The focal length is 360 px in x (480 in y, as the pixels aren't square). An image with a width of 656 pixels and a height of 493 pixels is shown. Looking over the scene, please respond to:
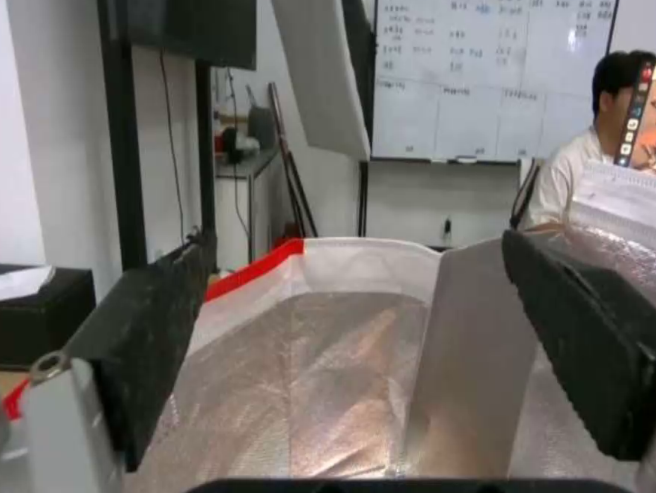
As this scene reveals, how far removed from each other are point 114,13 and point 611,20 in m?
3.002

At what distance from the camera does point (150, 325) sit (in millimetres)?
87

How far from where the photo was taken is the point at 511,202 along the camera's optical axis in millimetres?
2828

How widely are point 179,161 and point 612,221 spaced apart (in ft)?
4.042

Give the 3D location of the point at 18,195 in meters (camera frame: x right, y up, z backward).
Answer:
(-0.560, 0.070, -0.664)

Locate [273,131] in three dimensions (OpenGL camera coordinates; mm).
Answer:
(-368, 594, -2488)

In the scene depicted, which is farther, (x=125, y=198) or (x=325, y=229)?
(x=325, y=229)

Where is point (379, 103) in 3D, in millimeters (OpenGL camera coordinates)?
(367, 756, -2536)

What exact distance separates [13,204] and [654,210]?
2.932 feet

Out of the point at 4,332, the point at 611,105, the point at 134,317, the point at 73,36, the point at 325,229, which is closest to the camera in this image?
the point at 134,317

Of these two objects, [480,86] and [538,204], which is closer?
[538,204]

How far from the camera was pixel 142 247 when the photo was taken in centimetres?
84.9

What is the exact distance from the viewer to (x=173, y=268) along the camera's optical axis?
100 mm

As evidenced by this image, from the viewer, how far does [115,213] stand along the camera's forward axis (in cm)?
90.1

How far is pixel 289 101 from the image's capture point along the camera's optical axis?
8.917 ft

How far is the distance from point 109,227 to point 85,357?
37.13 inches

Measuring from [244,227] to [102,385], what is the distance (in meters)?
1.784

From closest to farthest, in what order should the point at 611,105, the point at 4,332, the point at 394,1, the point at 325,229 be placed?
the point at 4,332, the point at 611,105, the point at 394,1, the point at 325,229

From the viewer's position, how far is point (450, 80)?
97.59 inches

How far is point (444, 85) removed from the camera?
2.486 metres

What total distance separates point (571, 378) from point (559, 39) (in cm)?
298.6

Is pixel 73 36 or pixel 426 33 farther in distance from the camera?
pixel 426 33

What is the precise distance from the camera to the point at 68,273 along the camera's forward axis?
66.3 cm
